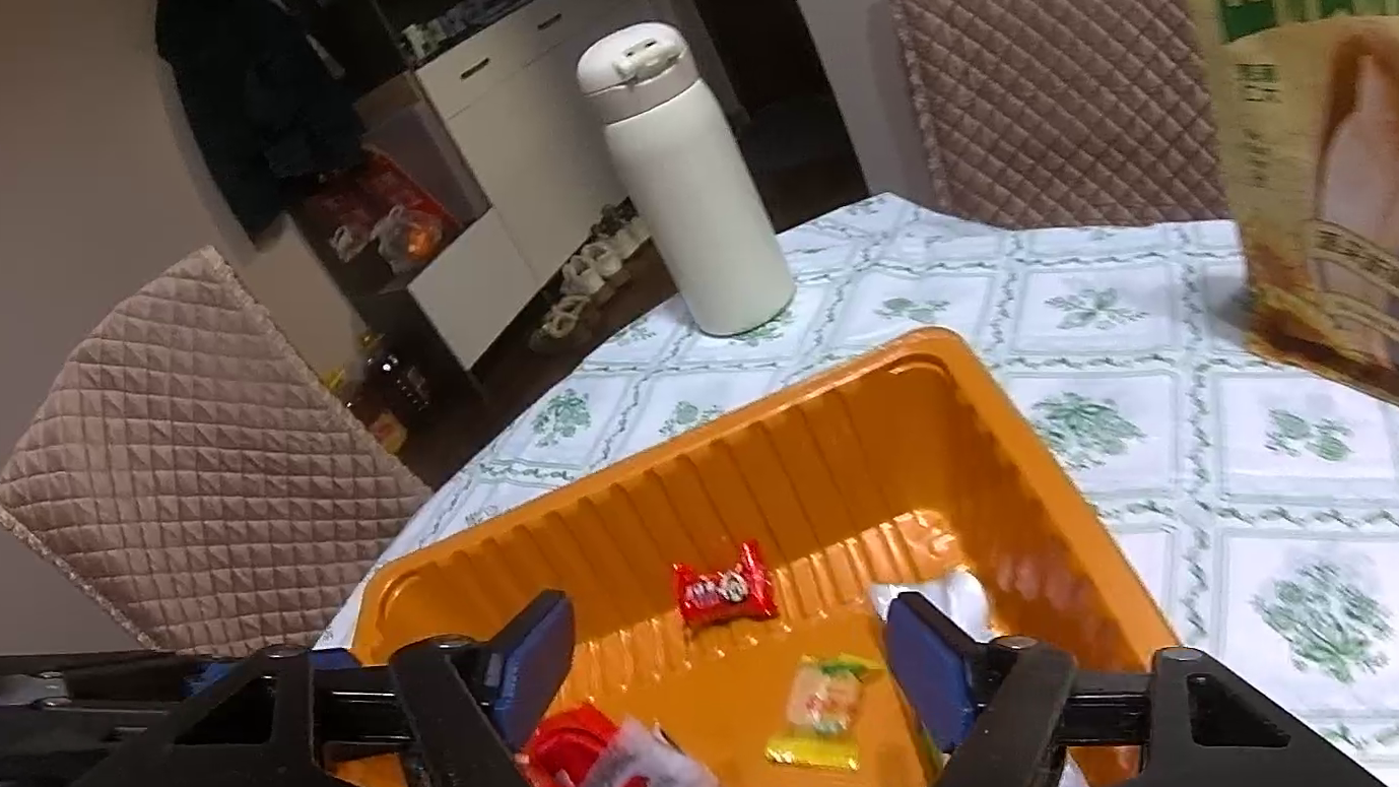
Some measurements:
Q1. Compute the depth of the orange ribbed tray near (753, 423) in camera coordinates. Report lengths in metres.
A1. 0.284 metres, roughly.

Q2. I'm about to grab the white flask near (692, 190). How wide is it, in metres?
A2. It's about 0.067 metres across.

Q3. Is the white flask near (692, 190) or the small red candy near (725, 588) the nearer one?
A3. I'd say the small red candy.

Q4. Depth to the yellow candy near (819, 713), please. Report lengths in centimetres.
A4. 24.1 centimetres or so.

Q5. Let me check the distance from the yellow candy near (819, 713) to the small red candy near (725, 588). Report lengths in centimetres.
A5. About 6.6 centimetres.

